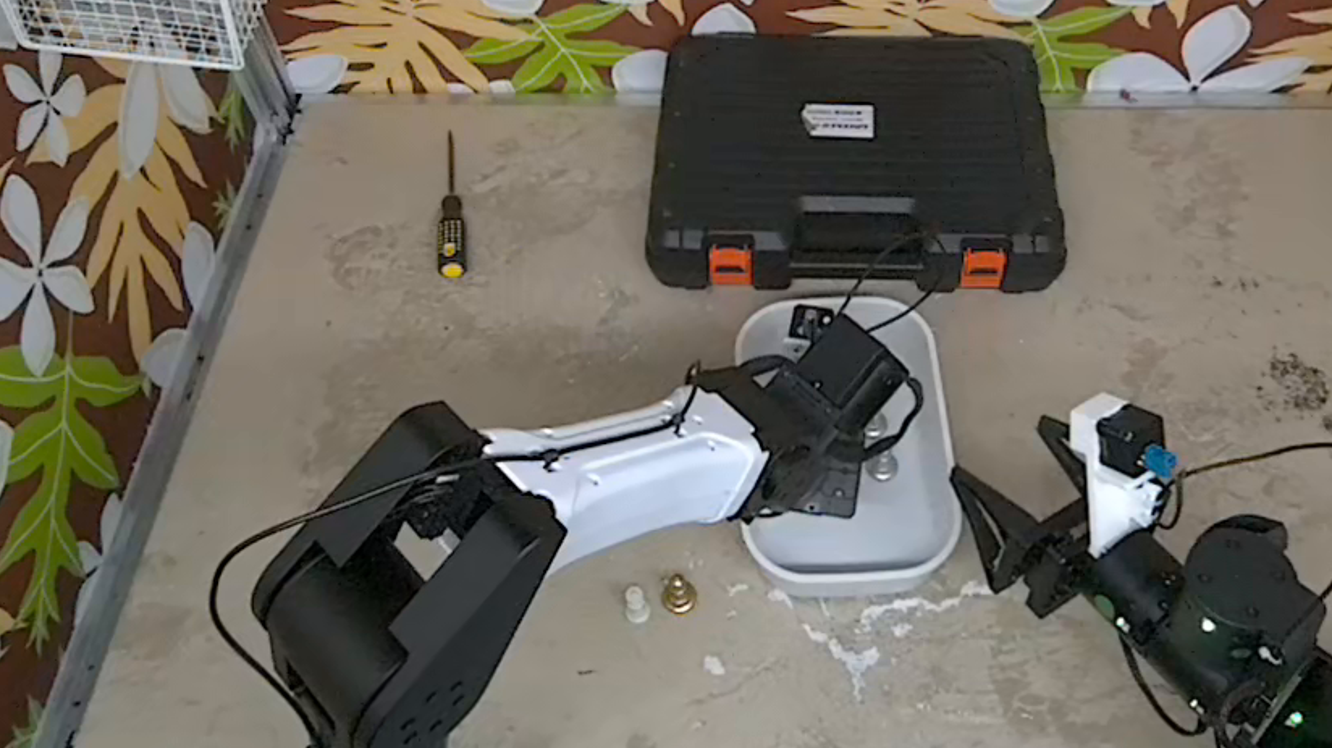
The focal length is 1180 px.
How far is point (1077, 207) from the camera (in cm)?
113.8
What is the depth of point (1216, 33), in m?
1.203
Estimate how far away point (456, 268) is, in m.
1.077
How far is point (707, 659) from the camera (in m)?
0.875
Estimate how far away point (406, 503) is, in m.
0.503
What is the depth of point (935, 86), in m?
1.199
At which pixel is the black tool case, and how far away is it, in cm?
(800, 157), 110.3 cm
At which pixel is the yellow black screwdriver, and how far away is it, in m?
(451, 218), 1.112 m
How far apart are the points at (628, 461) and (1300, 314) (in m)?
0.737
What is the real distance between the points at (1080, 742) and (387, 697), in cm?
55.3
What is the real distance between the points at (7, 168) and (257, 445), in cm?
29.6
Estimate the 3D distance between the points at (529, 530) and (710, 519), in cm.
17.9
